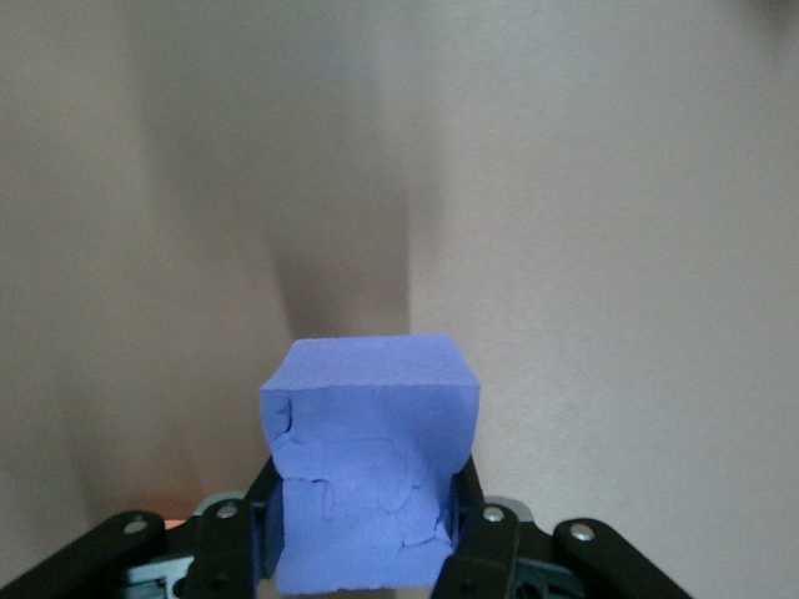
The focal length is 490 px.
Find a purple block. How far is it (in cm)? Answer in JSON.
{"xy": [370, 417], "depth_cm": 13.0}
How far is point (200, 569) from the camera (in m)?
0.09
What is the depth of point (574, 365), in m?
0.26
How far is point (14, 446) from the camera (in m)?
0.28
